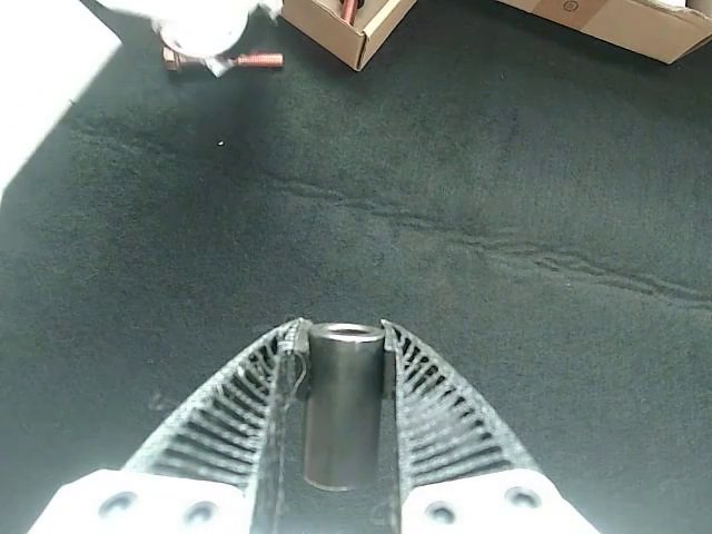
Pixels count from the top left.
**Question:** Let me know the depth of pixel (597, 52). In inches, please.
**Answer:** Approximately 16.1 in

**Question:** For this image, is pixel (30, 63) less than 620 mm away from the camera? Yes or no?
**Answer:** Yes

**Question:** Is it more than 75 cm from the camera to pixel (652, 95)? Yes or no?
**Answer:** No

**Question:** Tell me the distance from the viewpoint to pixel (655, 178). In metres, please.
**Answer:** Approximately 0.389 m

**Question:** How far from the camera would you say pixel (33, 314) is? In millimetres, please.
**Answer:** Approximately 300 mm

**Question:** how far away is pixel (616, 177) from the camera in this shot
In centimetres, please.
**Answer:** Approximately 38.4 cm

